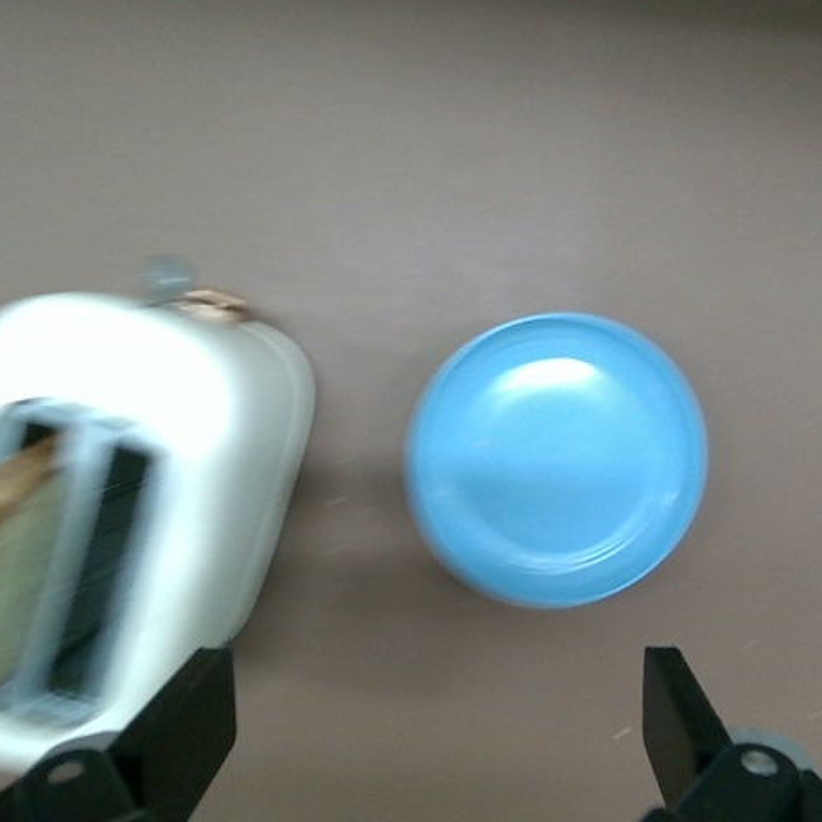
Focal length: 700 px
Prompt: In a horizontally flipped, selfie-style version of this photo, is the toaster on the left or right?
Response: right

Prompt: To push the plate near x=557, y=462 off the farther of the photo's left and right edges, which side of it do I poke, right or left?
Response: right

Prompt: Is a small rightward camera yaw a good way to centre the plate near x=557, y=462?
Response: yes

